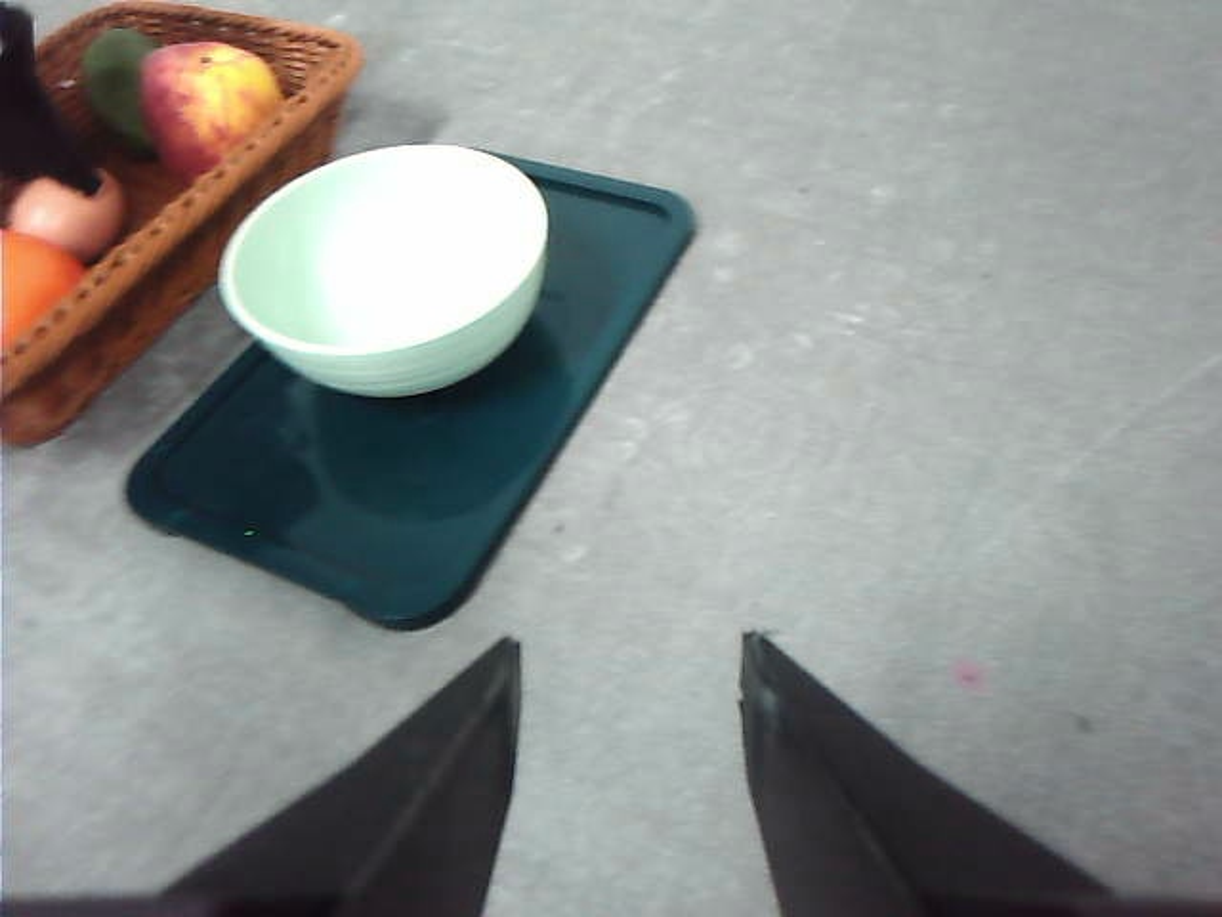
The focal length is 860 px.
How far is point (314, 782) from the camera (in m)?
0.291
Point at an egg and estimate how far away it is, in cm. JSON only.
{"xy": [52, 211], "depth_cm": 42.2}
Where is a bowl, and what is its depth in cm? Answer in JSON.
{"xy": [384, 276], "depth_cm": 41.3}
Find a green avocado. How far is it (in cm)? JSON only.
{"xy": [117, 52], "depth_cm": 46.9}
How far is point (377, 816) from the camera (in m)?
0.078
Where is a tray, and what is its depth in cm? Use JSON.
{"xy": [379, 501], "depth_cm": 35.4}
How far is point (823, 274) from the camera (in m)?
0.424
